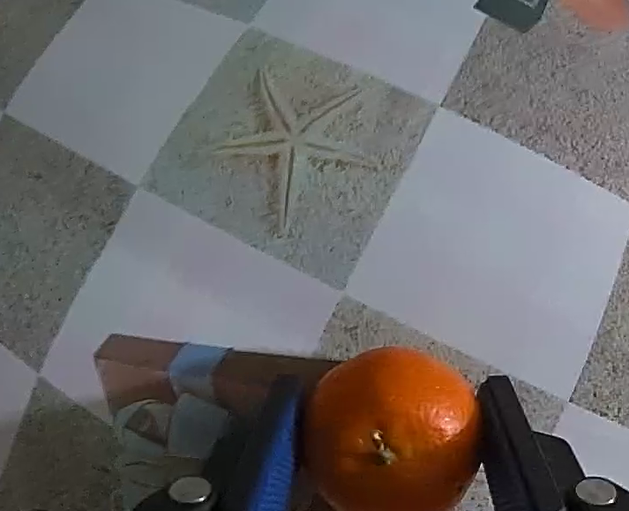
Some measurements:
The distance between the lens and the spot at x=279, y=47 is 6.3 inches.
From the spot at x=274, y=47 to the spot at x=183, y=466 it is 4.9 inches.
The depth of the spot at x=598, y=86 is 5.9 inches.
The camera is separated from the spot at x=183, y=466 by 5.3 inches.
